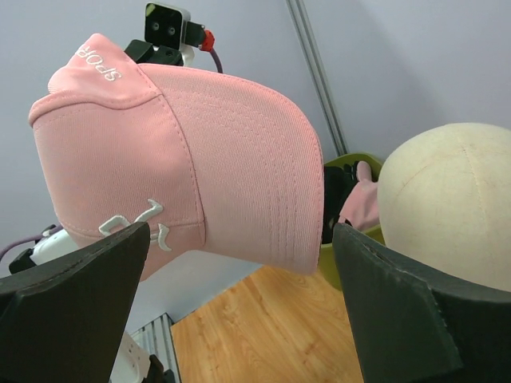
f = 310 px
How far forward, along the gripper's axis, is the pink hat located at (x=203, y=155) from the tips of the jaws?
[A] 59 millimeters
[B] 85 millimeters
[C] 123 millimeters
-> A
Gripper pointing at the pink hat located at (x=203, y=155) with under 10 millimeters of offset from its axis?
[A] No
[B] Yes
-> A
